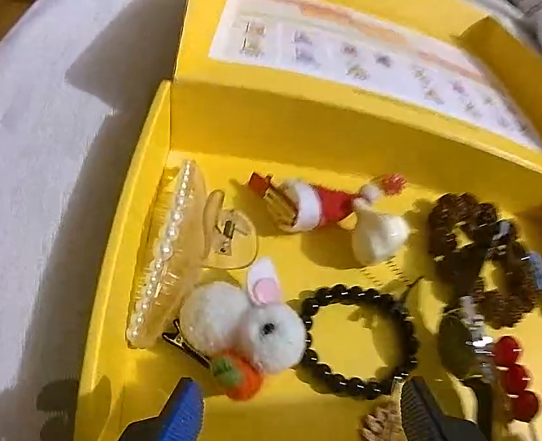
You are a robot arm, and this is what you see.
Query: Camera distance of the surface at (450, 352)? Tell me briefly.
Result: I'd say 19.2 cm.
Query: how far away is the surface at (450, 352) from the surface at (43, 258)
Tell me briefly.
Result: Estimated: 22.2 cm.
Query: camera to the surface at (43, 258) distance pls
Tell me briefly.
Result: About 18.6 cm.
